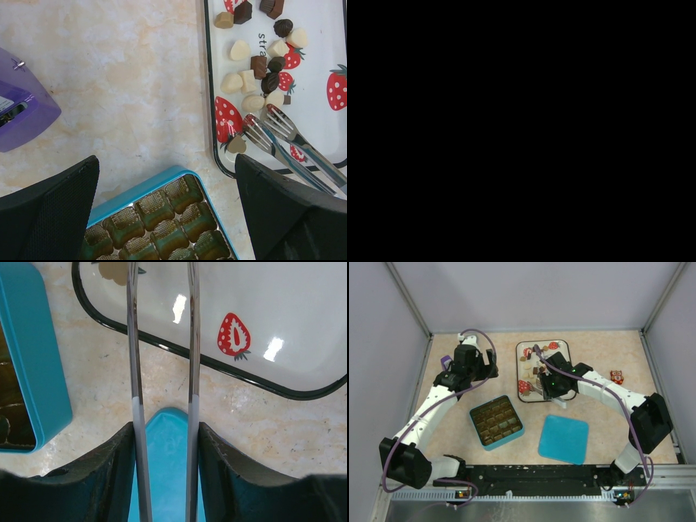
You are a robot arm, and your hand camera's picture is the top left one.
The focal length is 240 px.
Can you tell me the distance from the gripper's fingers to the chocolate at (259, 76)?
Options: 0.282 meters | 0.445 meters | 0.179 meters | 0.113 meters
0.282 meters
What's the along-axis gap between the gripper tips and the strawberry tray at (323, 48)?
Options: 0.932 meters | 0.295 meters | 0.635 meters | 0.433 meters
0.295 meters
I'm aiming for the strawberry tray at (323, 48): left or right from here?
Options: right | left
right
